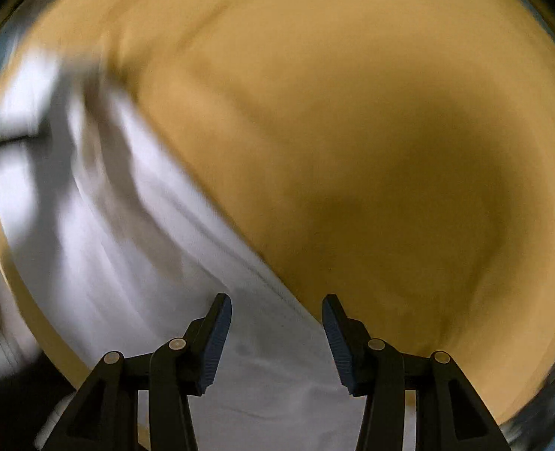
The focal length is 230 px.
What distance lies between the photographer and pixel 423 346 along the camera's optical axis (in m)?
0.137

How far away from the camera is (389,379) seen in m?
0.054

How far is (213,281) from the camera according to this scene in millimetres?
137

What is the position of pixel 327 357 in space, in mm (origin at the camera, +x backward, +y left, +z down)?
(-139, -34, 89)

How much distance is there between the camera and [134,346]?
0.443 feet

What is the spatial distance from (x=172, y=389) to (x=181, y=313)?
0.091 metres

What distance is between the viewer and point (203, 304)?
0.447ft

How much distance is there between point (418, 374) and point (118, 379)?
0.342 feet

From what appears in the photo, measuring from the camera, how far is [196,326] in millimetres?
88

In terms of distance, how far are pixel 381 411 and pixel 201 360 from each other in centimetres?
6.0

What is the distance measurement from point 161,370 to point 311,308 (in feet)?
0.327

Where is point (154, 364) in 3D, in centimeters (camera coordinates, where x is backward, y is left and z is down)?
(-6.0, 4.1, 4.5)

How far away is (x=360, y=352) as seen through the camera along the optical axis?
0.071 meters

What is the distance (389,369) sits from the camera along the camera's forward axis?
59 millimetres

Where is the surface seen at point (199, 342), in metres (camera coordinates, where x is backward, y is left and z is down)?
(-0.077, 0.029, 0.043)

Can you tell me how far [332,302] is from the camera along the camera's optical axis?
10.4 centimetres

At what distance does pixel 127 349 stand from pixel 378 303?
18.7cm

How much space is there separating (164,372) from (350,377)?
2.45 inches
